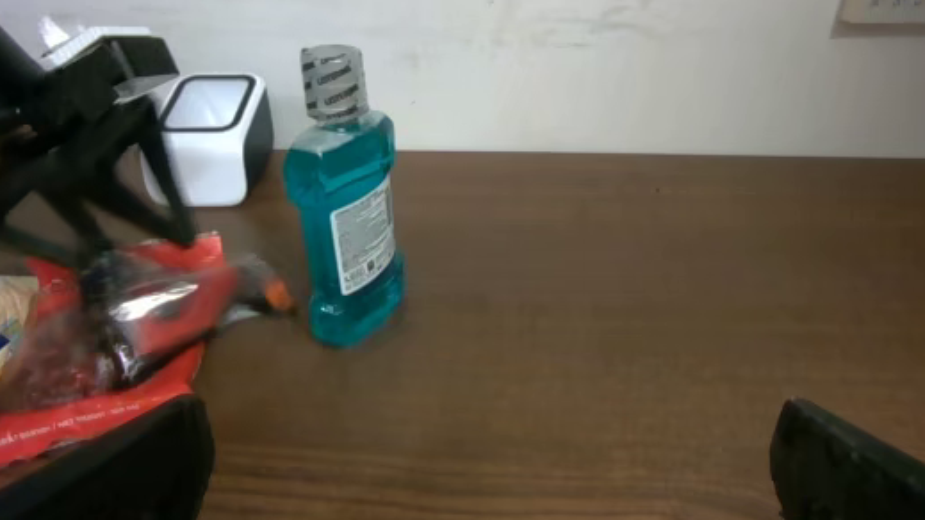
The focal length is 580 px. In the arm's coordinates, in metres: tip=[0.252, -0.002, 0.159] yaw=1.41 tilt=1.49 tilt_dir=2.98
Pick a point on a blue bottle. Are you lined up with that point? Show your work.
Blue bottle: at (341, 155)
Going straight down, the gripper lands: below the image
Error right in the image: about -0.079 m
Error up in the image: about 0.211 m
Image right, in the arm's axes = (cos(yaw), sin(yaw)) = (cos(1.41), sin(1.41)) = (0.160, 0.987)
Image up, in the arm's axes = (-sin(yaw), cos(yaw)) = (-0.987, 0.160)
Move = error right * image right + error up * image up = -0.079 * (0.160, 0.987) + 0.211 * (-0.987, 0.160) = (-0.221, -0.044) m
New position = tip + move = (0.252, -0.002) + (-0.221, -0.044) = (0.031, -0.046) m
Length of the move = sqrt((-0.221)^2 + (-0.044)^2) = 0.225 m
Lined up (within 0.02 m)? 0.225 >= 0.02, so no
